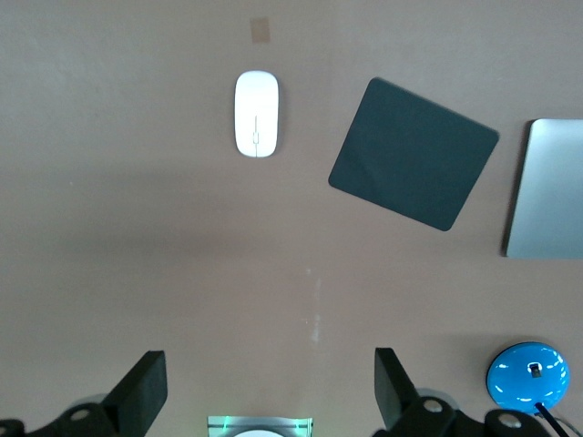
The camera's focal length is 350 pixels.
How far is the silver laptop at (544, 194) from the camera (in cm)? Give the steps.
Actual span ≈ 21.3 cm
Endpoints: (544, 119), (544, 258)
Apparent span = 258 - 119 = 139 px
Distance from the camera = focal length * actual span / apparent span = 350 * 21.3 / 139 = 53.6 cm
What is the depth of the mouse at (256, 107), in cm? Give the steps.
Actual span ≈ 11.4 cm
Endpoints: (256, 70), (256, 157)
Apparent span = 157 - 70 = 87 px
Distance from the camera = focal length * actual span / apparent span = 350 * 11.4 / 87 = 45.9 cm
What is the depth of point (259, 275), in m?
0.563
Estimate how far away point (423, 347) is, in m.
0.607
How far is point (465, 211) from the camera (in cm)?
53.6
